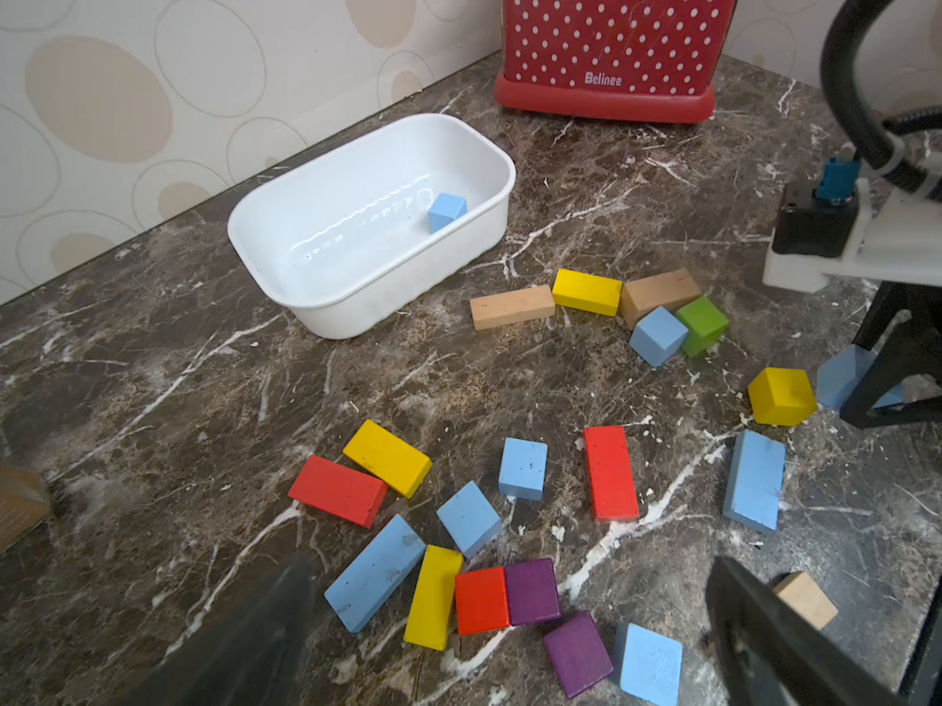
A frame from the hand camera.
Operator: The white tub at <340, 251>, relative to the gripper: left side or right side?
Robot: left
Operator: What planar nudge makes the fingers point straight at the yellow bar at <426, 630>?
Robot: left by 0.050 meters, down by 0.156 meters
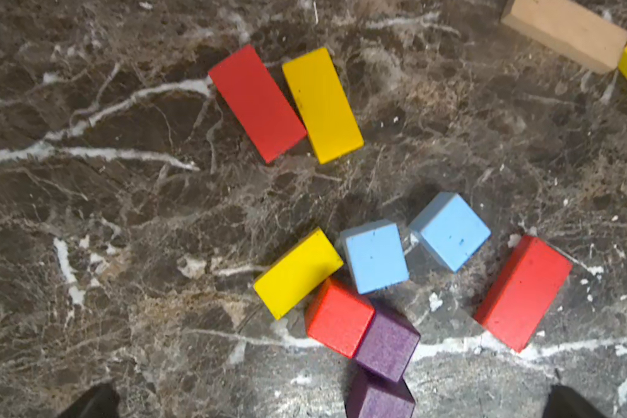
Operator: The yellow bar at <311, 261>, relative to the gripper: left side or right side?
Robot: left
Operator: What planar nudge makes the fingers point straight at the yellow block at <311, 75>?
Robot: left by 0.011 meters, up by 0.022 meters
